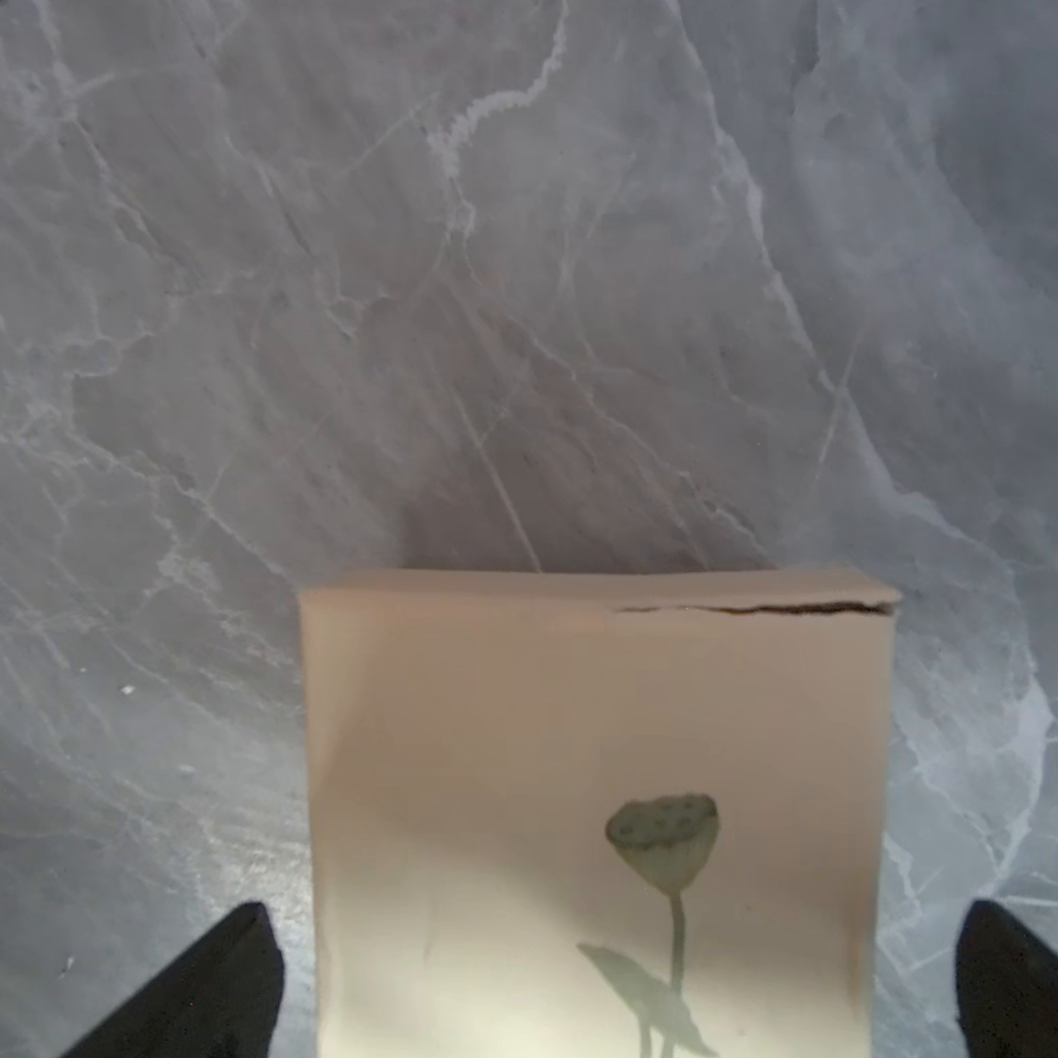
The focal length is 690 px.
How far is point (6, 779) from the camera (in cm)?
12.8
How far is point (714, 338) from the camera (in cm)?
14.3
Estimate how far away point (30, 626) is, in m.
0.126
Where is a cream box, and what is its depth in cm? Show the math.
Position in the image: (591, 713)
Endpoints: (313, 872), (878, 872)
Apparent span = 878 - 313 = 565 px
True span ≈ 8.6 cm
Distance from the camera = focal length × true span / apparent span = 690 × 8.6 / 565 = 10.5 cm
